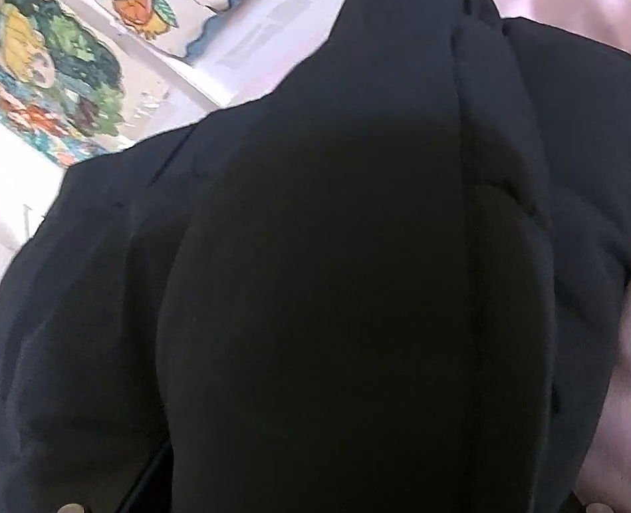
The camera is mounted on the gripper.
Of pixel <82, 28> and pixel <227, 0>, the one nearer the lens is pixel <227, 0>.
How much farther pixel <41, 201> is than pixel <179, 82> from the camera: 56.4cm.
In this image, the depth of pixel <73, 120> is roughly 59.6cm.
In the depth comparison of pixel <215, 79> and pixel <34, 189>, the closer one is pixel <215, 79>.
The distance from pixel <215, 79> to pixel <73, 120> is 34.2cm.
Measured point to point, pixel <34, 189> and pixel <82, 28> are 76.3cm apart.
